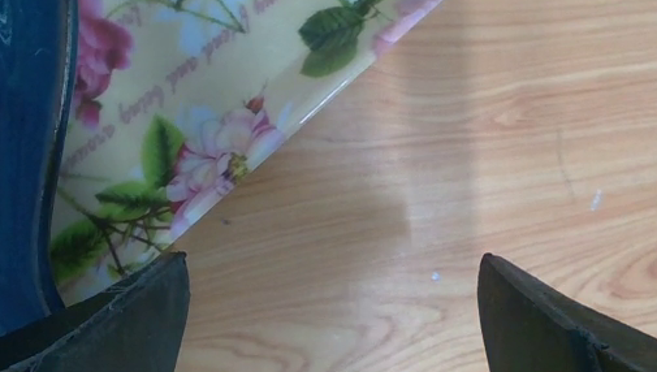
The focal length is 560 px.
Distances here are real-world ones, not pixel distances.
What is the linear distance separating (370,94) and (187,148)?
0.176 feet

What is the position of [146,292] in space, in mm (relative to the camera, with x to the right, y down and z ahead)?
(-38, 22, 116)

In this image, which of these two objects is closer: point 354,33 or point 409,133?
point 354,33

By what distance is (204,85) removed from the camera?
138 millimetres

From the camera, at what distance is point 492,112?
172 millimetres

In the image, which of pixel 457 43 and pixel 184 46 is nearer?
pixel 184 46

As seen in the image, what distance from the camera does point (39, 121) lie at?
128 mm

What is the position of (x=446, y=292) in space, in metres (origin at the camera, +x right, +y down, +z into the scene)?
(0.038, 0.034, 0.180)

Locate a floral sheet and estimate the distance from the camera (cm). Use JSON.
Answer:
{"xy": [230, 12], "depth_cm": 13.6}

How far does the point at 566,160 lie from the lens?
0.604 feet

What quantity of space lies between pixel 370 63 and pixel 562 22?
6.8 centimetres

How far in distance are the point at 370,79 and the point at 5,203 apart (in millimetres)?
97

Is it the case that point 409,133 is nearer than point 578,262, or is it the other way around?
point 409,133

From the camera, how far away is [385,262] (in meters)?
0.171

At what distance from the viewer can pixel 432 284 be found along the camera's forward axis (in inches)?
6.98

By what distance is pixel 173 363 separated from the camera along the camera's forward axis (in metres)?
0.135

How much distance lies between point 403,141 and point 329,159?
2.3 centimetres

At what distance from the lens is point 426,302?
0.584ft
